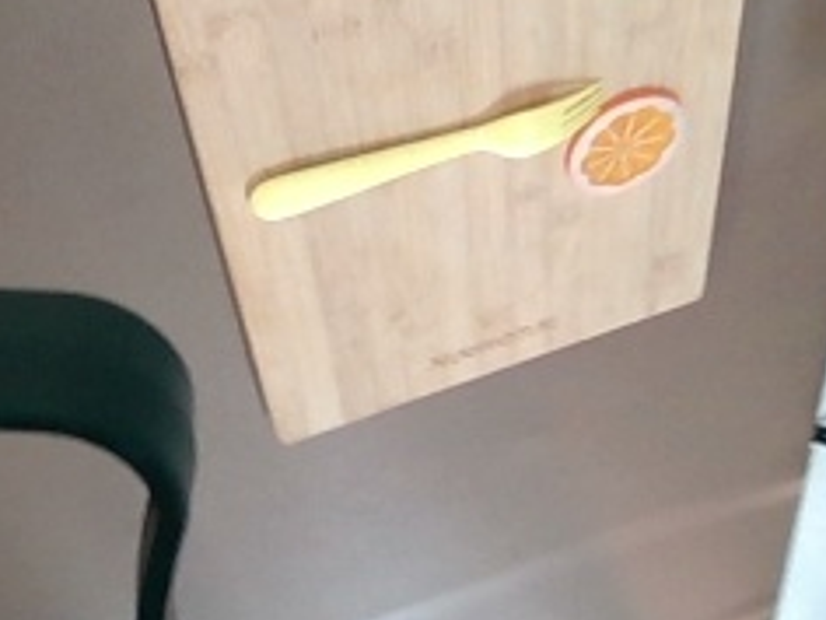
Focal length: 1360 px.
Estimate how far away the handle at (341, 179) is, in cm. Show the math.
Physical span ≈ 10.0 cm
Edge pixels: (250, 204), (476, 144)
Apparent span = √((476 − 250)² + (204 − 144)²) = 234 px
Depth = focal length × physical span ÷ apparent span = 1360 × 10.0 ÷ 234 = 58.1 cm
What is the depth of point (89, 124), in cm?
53.4
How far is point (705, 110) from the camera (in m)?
0.611
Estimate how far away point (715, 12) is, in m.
0.569
